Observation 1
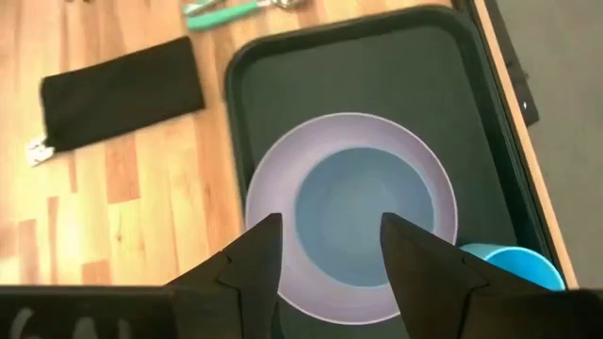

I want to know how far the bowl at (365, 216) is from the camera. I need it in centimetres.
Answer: 38.2 centimetres
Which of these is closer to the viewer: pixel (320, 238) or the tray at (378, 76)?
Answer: pixel (320, 238)
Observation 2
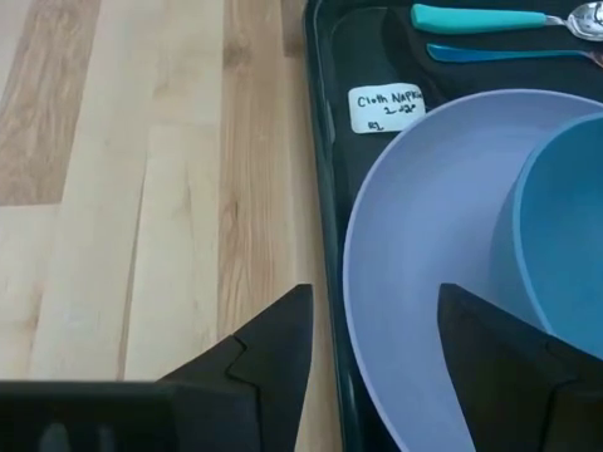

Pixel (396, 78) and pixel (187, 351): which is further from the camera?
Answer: pixel (396, 78)
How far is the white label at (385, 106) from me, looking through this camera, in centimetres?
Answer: 26.7 centimetres
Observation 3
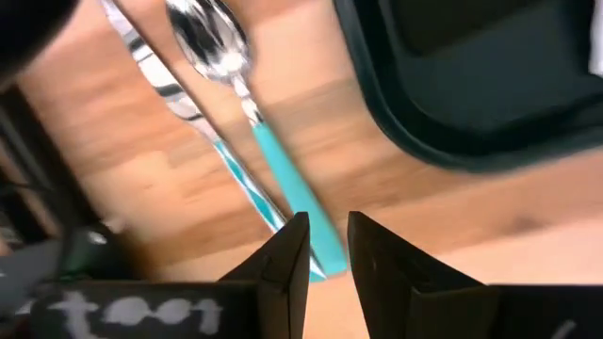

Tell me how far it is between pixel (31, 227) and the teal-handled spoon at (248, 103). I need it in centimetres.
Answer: 20.1 centimetres
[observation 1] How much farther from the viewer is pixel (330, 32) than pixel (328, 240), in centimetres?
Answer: 5.7 centimetres
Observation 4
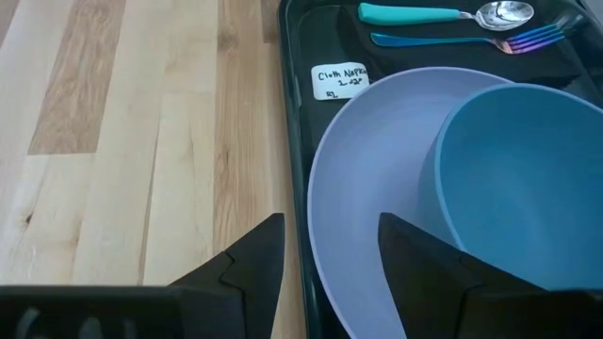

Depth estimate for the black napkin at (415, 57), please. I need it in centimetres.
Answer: 29.6 centimetres
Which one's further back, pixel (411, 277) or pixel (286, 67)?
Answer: pixel (286, 67)
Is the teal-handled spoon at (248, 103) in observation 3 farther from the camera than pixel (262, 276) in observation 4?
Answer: yes
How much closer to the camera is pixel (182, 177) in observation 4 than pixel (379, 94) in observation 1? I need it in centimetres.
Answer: 20.4 centimetres
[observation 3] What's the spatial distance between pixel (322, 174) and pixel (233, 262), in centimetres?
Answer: 9.9 centimetres
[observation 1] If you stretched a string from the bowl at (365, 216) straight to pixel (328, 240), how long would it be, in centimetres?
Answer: 5.4 centimetres
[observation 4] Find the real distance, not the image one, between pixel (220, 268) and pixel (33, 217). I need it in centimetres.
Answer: 21.0 centimetres
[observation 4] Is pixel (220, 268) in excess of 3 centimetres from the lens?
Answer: yes
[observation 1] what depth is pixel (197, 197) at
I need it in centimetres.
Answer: 41.7 centimetres
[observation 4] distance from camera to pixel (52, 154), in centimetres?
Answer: 21.9 centimetres
